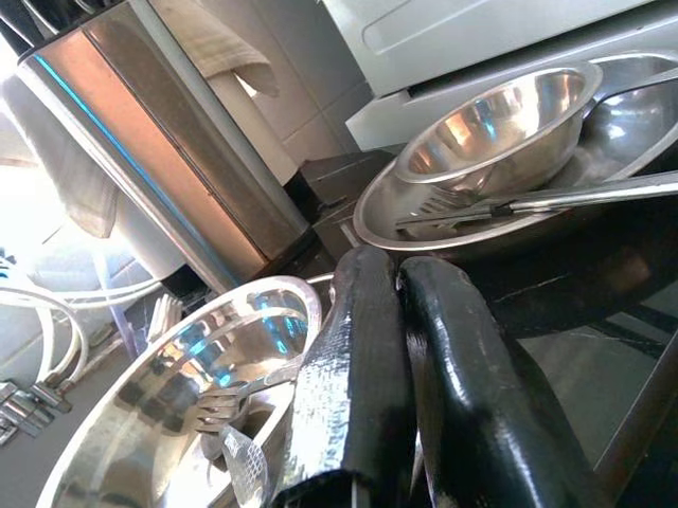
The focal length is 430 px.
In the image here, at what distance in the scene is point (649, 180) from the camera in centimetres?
14.6

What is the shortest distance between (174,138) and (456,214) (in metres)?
0.233

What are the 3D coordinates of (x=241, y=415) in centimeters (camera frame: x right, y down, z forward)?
(-5.0, 8.5, 21.1)

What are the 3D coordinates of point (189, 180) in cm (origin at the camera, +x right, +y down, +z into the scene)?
(-12.5, -5.6, 34.9)

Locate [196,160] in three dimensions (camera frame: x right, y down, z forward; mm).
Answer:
(-119, -73, 350)

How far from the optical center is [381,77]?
52.1 cm

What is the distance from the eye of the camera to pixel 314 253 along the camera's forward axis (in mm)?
380

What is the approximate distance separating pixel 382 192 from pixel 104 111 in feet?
0.727

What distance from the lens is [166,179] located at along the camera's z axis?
343 millimetres

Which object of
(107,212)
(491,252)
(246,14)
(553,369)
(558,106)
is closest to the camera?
(553,369)

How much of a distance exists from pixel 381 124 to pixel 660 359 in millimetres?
473

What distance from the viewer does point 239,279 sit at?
380 mm

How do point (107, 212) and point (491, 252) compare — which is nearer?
point (491, 252)

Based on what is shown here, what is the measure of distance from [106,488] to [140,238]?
0.951 ft

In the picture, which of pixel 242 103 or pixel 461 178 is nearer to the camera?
pixel 461 178

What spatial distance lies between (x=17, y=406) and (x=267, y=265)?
25.3cm

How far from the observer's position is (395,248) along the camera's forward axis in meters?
0.225

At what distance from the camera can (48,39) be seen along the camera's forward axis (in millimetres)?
300

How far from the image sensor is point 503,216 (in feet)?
0.676

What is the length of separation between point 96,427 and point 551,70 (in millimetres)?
335

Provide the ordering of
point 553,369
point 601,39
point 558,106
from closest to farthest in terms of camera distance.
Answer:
point 553,369 < point 558,106 < point 601,39

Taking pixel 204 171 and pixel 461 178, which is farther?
pixel 204 171

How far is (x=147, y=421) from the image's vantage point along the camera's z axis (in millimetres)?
226
